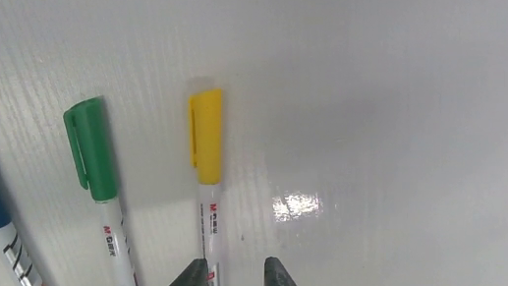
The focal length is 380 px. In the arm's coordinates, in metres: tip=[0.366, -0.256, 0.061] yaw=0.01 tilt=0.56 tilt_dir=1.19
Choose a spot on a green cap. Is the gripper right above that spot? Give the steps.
Green cap: at (85, 126)
Spot straight below the gripper: (219, 225)
Gap right in the picture ≈ -0.053 m
Gap up in the picture ≈ 0.051 m
Picture right, in the arm's axes = (cos(yaw), sin(yaw)) = (cos(0.01), sin(0.01)) = (1.000, 0.010)
Picture up, in the arm's axes = (-sin(yaw), cos(yaw)) = (-0.010, 1.000)
Move = gap right × picture right + gap up × picture up = -0.053 × (1.000, 0.010) + 0.051 × (-0.010, 1.000) = (-0.054, 0.050) m
New position = tip + move = (0.366, -0.256) + (-0.054, 0.050) = (0.312, -0.206) m
Distance to move = √((-0.054)² + 0.050²) = 0.074 m
Lined up (within 0.02 m)? 0.074 ≥ 0.02, so no
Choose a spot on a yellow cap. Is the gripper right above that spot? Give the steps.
Yellow cap: at (205, 104)
Spot straight below the gripper: (219, 225)
Gap right in the picture ≈ -0.005 m
Gap up in the picture ≈ 0.058 m
Picture right, in the arm's axes = (cos(yaw), sin(yaw)) = (cos(0.01), sin(0.01)) = (1.000, 0.010)
Picture up, in the arm's axes = (-sin(yaw), cos(yaw)) = (-0.010, 1.000)
Move = gap right × picture right + gap up × picture up = -0.005 × (1.000, 0.010) + 0.058 × (-0.010, 1.000) = (-0.006, 0.058) m
New position = tip + move = (0.366, -0.256) + (-0.006, 0.058) = (0.360, -0.198) m
Distance to move = √((-0.006)² + 0.058²) = 0.058 m
Lined up (within 0.02 m)? 0.058 ≥ 0.02, so no
